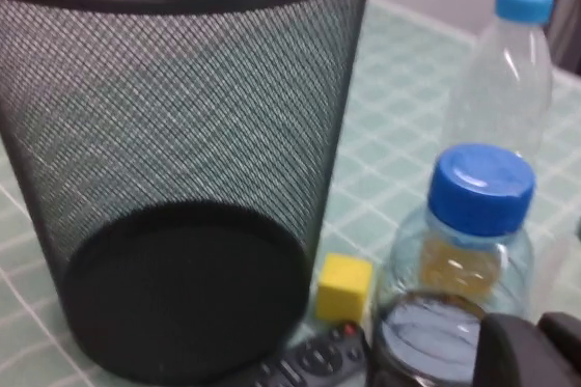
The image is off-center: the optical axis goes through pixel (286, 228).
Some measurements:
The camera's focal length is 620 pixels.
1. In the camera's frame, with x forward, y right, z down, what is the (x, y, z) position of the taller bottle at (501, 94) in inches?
(15.5, 5.3, -3.3)
